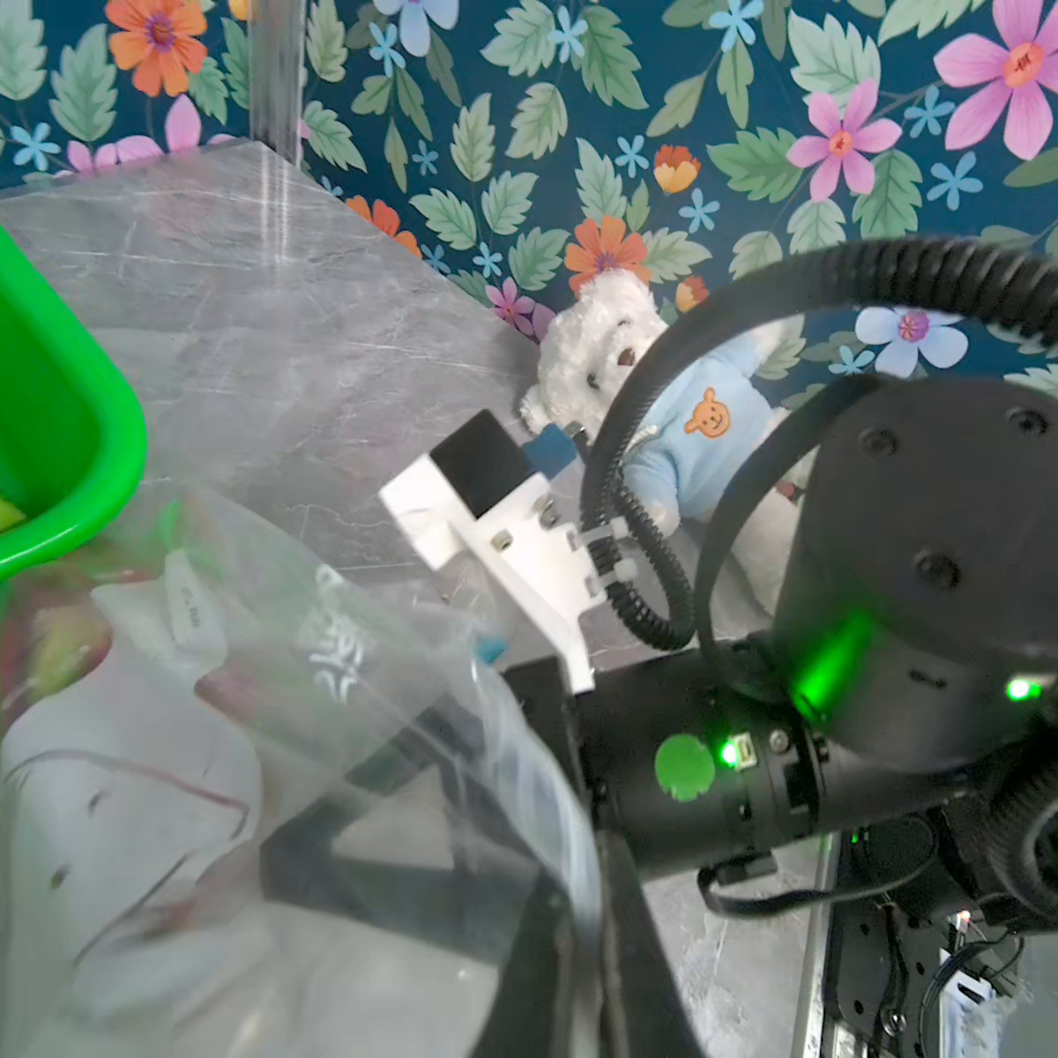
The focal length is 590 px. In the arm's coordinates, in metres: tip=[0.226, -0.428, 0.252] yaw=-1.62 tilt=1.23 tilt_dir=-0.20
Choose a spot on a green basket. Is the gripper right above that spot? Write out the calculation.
Green basket: pixel (33, 413)
Going straight down, the gripper lands at: (391, 1013)
Gap right in the image ≈ -0.232 m
Gap up in the image ≈ 0.215 m
Image right, in the arm's axes = (cos(yaw), sin(yaw)) = (cos(-1.62), sin(-1.62)) = (-0.049, -0.999)
Image up, in the arm's axes = (-sin(yaw), cos(yaw)) = (0.999, -0.049)
Move = gap right × image right + gap up × image up = -0.232 × (-0.049, -0.999) + 0.215 × (0.999, -0.049) = (0.226, 0.221) m
Target = tip + move = (0.226, -0.428) + (0.226, 0.221) = (0.452, -0.207) m
Distance to move = √(0.226² + 0.221²) = 0.316 m
Lined up (within 0.02 m)? 0.316 ≥ 0.02, so no
